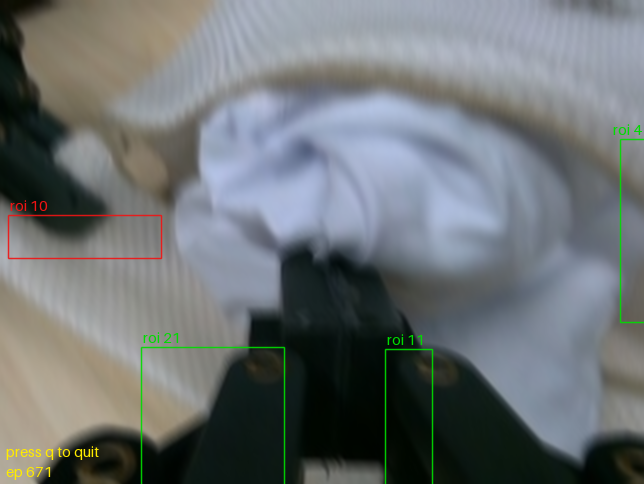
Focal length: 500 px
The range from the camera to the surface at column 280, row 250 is 10.8 centimeters.
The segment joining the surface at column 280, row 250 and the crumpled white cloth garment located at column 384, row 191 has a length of 2.7 centimeters.
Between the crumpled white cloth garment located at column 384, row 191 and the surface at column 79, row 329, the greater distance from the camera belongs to the surface at column 79, row 329.
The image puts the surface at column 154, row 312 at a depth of 16.4 centimeters.
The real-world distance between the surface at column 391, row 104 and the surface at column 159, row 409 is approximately 12.3 centimeters.
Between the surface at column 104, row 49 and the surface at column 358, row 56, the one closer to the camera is the surface at column 358, row 56.
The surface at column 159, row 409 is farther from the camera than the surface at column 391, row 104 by 6.2 centimeters.
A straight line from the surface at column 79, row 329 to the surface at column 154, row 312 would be 2.8 centimeters long.
